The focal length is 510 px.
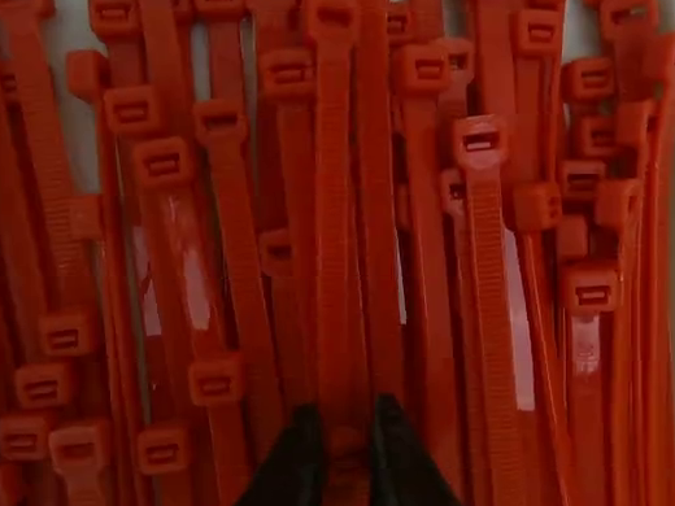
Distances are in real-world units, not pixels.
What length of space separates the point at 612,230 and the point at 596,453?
4.3cm

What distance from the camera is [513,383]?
0.094 m

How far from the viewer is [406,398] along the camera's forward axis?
0.315 ft

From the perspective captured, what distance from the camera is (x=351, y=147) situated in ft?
0.299

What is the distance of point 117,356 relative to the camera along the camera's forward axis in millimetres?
93

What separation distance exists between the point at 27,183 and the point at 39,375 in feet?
0.114

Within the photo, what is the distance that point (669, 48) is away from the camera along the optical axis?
88 mm

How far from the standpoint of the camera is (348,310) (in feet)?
0.299

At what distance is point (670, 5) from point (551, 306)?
0.063 meters

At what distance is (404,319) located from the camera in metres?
0.095

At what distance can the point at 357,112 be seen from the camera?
9.0 cm

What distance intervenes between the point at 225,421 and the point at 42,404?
0.033 metres

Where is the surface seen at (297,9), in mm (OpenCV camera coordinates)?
(-7, -45, 92)

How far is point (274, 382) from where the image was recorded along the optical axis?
9.3 cm

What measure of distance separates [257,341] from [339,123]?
1.64 inches

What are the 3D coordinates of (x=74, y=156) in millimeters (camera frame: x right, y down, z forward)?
(-49, -18, 94)

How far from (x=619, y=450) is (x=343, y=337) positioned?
5.8cm

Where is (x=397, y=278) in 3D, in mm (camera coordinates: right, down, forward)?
(11, 5, 94)
